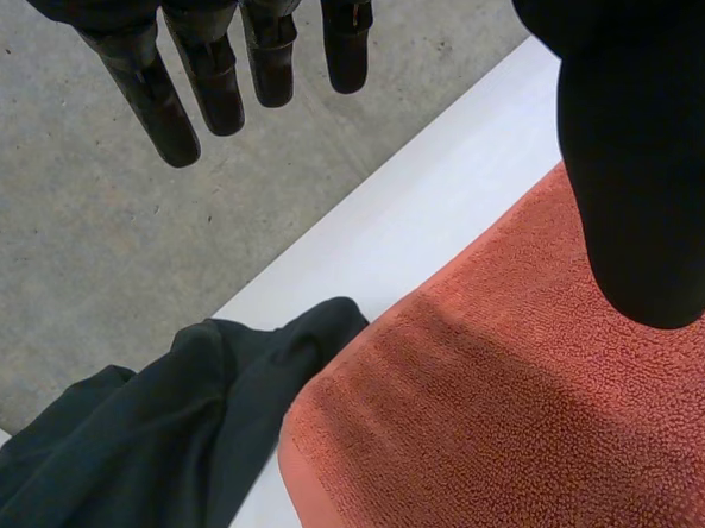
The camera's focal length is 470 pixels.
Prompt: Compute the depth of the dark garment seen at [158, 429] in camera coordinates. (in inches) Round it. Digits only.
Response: 11

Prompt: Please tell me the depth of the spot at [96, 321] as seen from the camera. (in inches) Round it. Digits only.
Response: 23

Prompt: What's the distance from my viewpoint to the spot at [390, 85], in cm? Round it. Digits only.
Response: 67

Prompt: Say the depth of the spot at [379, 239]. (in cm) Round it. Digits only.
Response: 45

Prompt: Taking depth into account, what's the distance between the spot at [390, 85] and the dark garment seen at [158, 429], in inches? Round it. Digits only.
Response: 22

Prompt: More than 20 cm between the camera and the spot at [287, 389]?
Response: Yes.

